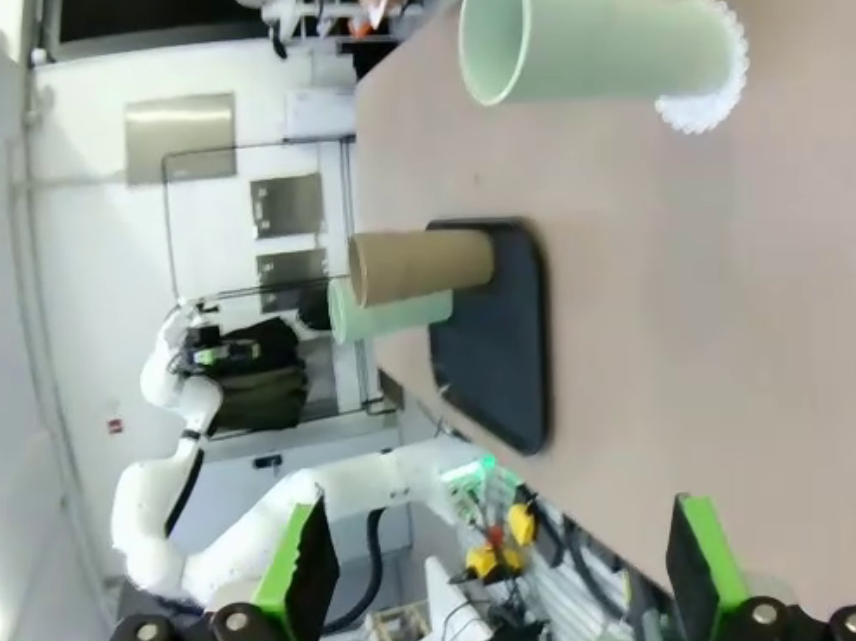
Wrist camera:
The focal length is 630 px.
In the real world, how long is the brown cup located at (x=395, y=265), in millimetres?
167 mm end to end.
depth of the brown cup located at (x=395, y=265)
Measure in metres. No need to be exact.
About 0.66 m from the camera.
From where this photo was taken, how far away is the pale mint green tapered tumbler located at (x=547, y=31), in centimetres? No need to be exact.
About 29 cm from the camera.
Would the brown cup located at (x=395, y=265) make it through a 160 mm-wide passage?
yes
